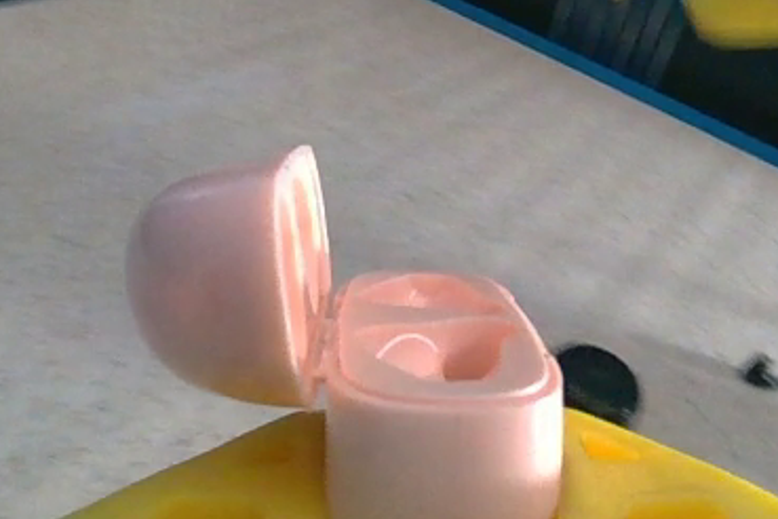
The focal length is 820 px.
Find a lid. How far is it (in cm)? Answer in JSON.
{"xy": [230, 260], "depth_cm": 6.5}
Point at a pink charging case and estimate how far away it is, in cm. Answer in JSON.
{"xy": [399, 513], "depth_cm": 6.1}
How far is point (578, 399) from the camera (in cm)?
37.9
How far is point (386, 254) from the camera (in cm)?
46.8
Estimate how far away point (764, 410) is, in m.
0.430
